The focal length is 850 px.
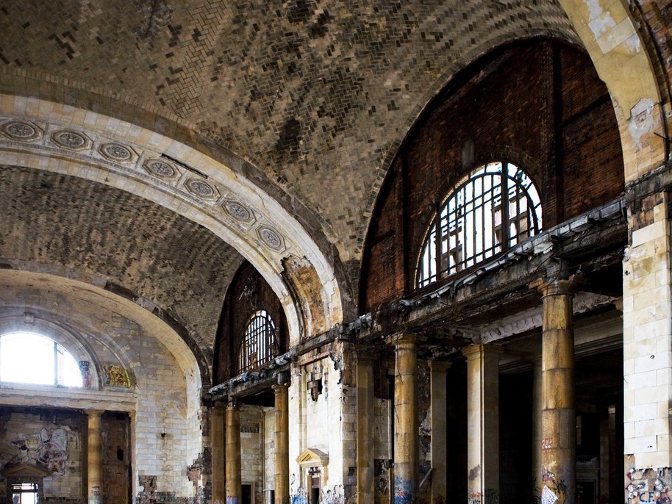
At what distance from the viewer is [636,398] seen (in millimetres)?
11473

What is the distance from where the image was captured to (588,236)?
1326 centimetres

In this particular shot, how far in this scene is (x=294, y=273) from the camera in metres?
22.7

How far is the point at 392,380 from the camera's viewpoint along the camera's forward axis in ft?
70.7

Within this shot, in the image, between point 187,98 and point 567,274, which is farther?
point 187,98

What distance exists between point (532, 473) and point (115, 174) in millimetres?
12695

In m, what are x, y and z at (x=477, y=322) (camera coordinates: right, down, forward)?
(3.10, 1.54, 18.56)

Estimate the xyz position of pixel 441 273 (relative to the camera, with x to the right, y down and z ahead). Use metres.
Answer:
(2.24, 0.46, 17.97)

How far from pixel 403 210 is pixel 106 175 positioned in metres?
7.51

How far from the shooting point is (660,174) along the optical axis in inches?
456

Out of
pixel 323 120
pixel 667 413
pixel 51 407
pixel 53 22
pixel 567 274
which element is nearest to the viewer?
pixel 667 413

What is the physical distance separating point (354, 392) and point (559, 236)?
8406mm

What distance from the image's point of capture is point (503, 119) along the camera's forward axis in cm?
1645

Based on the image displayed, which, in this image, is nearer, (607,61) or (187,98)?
(607,61)

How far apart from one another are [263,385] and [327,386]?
16.0ft

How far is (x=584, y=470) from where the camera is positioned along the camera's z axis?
28784 millimetres

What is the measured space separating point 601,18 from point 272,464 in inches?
878

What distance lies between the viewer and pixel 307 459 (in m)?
21.5

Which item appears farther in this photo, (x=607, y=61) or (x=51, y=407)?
(x=51, y=407)

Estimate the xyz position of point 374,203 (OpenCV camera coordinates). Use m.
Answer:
(0.95, -1.20, 20.81)

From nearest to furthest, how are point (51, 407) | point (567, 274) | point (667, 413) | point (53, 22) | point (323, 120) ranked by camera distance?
point (667, 413) < point (567, 274) < point (53, 22) < point (323, 120) < point (51, 407)

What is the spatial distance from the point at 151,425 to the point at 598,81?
22.8 metres

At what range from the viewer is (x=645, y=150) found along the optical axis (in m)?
11.9
